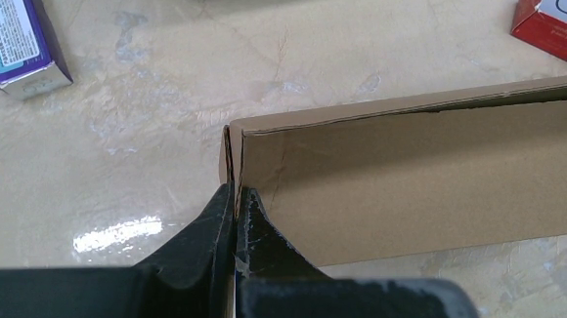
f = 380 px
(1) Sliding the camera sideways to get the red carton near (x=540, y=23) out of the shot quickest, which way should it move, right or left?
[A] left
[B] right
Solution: [A]
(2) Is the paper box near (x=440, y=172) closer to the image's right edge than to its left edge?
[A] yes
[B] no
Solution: [A]
